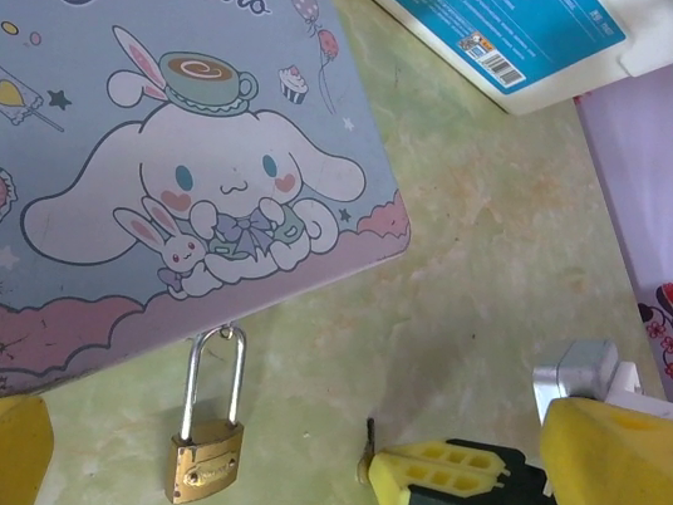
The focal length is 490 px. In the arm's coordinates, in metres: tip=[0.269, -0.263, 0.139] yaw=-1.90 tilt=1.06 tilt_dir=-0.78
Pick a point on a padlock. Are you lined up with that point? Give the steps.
Padlock: pixel (204, 457)
Where the gripper would land, going straight down: (91, 411)
Offset right in the image ≈ 0.040 m
Offset up in the image ≈ -0.016 m
Image right, in the arm's axes = (cos(yaw), sin(yaw)) = (cos(-1.90), sin(-1.90)) = (-0.323, -0.946)
Image up, in the arm's axes = (-sin(yaw), cos(yaw)) = (0.946, -0.323)
Move = offset right × image right + offset up × image up = 0.040 × (-0.323, -0.946) + (-0.016) × (0.946, -0.323) = (-0.028, -0.033) m
Goal = tip + move = (0.269, -0.263) + (-0.028, -0.033) = (0.241, -0.296) m
Length of the move = √((-0.028)² + (-0.033)²) = 0.043 m
Lined up (within 0.02 m)? 0.043 ≥ 0.02, so no
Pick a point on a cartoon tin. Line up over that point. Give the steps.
Cartoon tin: pixel (138, 124)
Where the gripper would land, going straight down: (91, 411)
Offset right in the image ≈ -0.022 m (measured parallel to the ground, though from here the point appears right of the landing spot)
Offset up in the image ≈ 0.078 m
Image right, in the arm's axes = (cos(yaw), sin(yaw)) = (cos(-1.90), sin(-1.90)) = (-0.323, -0.946)
Image up, in the arm's axes = (-sin(yaw), cos(yaw)) = (0.946, -0.323)
Move = offset right × image right + offset up × image up = -0.022 × (-0.323, -0.946) + 0.078 × (0.946, -0.323) = (0.081, -0.004) m
Goal = tip + move = (0.269, -0.263) + (0.081, -0.004) = (0.350, -0.267) m
Length of the move = √(0.081² + (-0.004)²) = 0.081 m
Lined up already (within 0.02 m)? 0.081 ≥ 0.02, so no
